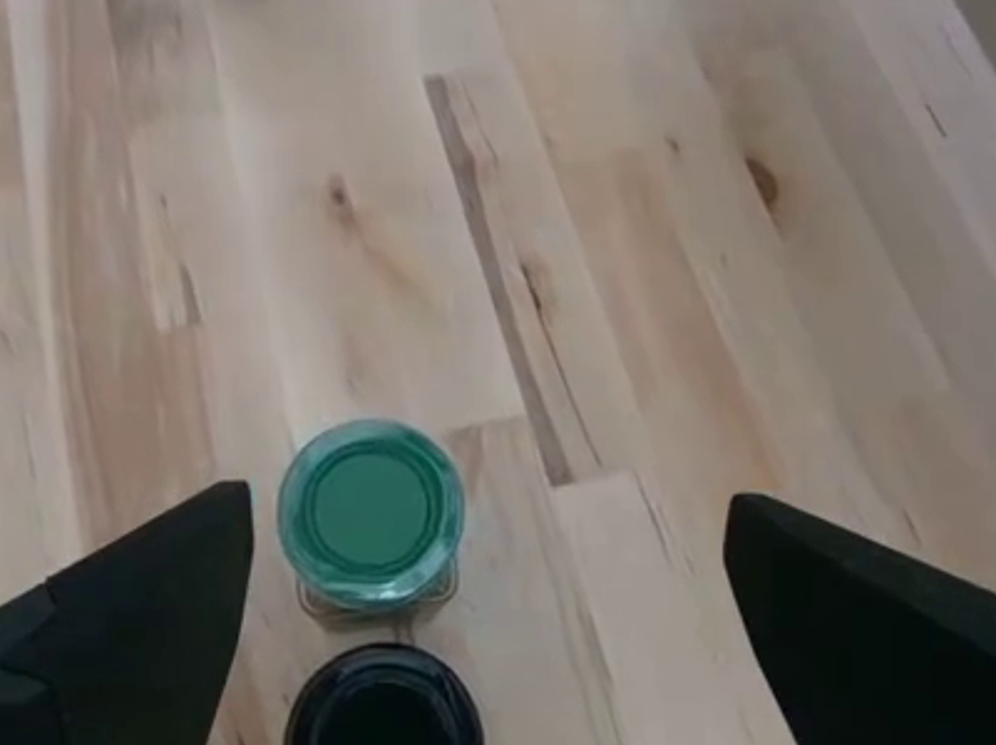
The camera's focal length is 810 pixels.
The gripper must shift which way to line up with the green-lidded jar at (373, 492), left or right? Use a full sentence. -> Relative to the end effector, the green-lidded jar at (373, 492) falls on the left.
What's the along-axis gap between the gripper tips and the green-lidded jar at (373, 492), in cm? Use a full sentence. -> Depth-wise, along the approach, the green-lidded jar at (373, 492) lies in front of the fingers by 7.6 cm.
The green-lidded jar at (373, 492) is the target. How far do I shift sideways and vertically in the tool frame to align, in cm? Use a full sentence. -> Aligning the claw with the green-lidded jar at (373, 492) in the end effector's frame takes 2.1 cm left and 3.6 cm down.
